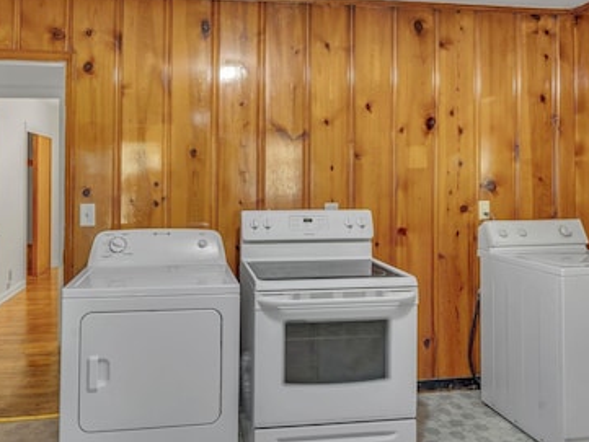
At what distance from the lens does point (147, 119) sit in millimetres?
2690

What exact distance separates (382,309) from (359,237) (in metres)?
0.68

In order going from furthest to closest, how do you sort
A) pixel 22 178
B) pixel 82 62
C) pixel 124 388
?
pixel 22 178, pixel 82 62, pixel 124 388

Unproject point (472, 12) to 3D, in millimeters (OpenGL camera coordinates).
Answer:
(1059, 1257, -3036)

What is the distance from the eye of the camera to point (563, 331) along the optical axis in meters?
2.38

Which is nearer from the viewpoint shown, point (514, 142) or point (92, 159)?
point (92, 159)

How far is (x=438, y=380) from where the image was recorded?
10.3ft

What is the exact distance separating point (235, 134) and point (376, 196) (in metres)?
0.89

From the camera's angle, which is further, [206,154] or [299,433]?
[206,154]

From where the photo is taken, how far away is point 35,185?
5.83m

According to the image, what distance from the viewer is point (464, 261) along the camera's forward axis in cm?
314

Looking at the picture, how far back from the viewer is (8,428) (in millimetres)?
2527

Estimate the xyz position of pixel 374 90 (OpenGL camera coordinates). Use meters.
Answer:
(0.46, 0.77, -2.95)

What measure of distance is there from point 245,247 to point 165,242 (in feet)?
1.38

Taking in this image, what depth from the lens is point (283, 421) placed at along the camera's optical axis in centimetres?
215

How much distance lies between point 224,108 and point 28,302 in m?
3.46

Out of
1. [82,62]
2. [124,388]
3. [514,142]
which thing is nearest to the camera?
[124,388]

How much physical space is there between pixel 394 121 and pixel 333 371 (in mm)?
1506

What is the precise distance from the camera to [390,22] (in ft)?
9.65

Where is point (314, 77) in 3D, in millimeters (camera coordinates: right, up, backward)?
(108, 830, -2868)

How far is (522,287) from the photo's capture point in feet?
8.65

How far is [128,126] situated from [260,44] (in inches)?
34.4

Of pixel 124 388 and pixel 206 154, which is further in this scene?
pixel 206 154
